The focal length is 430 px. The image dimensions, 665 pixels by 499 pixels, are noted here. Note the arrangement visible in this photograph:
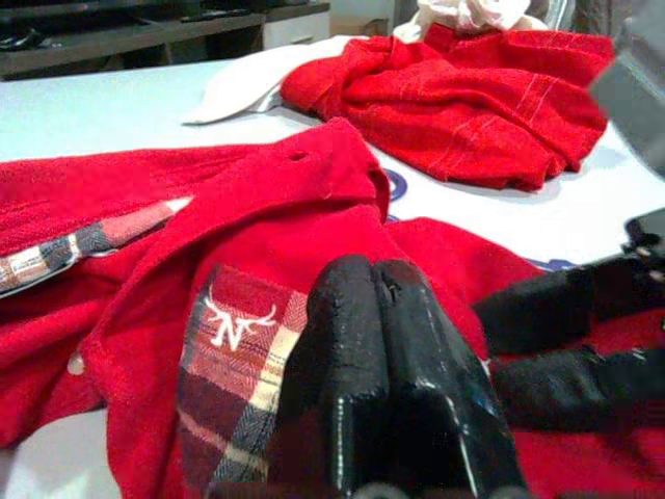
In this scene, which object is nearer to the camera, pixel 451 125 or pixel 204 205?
pixel 204 205

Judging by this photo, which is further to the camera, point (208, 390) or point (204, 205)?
point (204, 205)

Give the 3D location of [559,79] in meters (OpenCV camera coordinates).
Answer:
(0.184, -0.140, 0.338)

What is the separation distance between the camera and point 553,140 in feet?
1.050

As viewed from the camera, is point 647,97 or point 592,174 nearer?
point 647,97

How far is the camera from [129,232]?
0.149 meters

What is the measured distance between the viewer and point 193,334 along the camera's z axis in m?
0.120

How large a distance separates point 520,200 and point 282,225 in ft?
0.692

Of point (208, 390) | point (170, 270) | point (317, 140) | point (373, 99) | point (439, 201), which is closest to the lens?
point (208, 390)

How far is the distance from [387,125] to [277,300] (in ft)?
0.879

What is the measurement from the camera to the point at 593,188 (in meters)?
0.307

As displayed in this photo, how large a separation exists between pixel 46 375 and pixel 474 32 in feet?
1.568

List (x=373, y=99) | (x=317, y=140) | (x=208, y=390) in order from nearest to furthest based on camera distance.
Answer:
(x=208, y=390) < (x=317, y=140) < (x=373, y=99)

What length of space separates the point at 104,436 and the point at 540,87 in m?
0.368

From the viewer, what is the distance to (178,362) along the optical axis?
0.430ft

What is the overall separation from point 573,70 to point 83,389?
0.397 metres

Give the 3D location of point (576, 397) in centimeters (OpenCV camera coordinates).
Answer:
(6.7, 4.0, 11.5)

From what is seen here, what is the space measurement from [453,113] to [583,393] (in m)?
0.260

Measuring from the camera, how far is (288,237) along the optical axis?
0.140m

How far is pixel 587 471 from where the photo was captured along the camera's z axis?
0.121 metres

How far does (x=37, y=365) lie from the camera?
147 mm

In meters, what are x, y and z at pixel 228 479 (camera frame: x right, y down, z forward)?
(-0.026, 0.056, 0.104)

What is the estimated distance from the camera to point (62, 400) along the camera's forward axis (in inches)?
6.05
